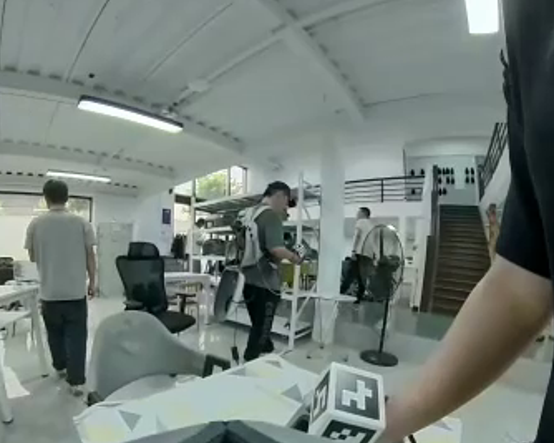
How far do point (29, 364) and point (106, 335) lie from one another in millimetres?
1992

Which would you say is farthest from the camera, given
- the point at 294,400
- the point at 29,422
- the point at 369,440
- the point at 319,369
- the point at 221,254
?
the point at 221,254

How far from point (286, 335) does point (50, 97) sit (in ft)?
12.551

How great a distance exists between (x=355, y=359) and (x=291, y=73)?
3.063 metres

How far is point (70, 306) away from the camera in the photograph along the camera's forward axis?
1.292 meters

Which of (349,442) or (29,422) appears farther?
(29,422)

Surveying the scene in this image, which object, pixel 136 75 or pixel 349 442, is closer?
pixel 349 442

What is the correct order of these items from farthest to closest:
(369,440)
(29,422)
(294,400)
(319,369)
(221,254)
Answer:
(221,254) > (319,369) > (29,422) > (294,400) > (369,440)

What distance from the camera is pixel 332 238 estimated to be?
10.305 ft

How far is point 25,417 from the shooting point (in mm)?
738

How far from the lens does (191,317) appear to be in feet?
6.558

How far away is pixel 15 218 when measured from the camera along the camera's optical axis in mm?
3560

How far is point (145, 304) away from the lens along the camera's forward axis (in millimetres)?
2010

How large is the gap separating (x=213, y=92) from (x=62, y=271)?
8.281ft

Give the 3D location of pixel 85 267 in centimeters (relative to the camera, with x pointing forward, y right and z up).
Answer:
(143.0, -134.0, -25.8)

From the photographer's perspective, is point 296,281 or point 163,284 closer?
point 163,284

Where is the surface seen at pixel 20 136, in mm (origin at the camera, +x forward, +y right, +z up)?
(2660, -3626, 1606)

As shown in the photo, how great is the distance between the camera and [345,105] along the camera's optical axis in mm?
2906

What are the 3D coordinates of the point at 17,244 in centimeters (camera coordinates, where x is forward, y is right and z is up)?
(350.5, -520.5, -7.6)

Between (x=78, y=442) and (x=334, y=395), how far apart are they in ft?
5.250

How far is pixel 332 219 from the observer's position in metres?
3.190

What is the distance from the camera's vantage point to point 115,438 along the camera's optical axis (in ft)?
0.938

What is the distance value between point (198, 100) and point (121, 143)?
174.8cm
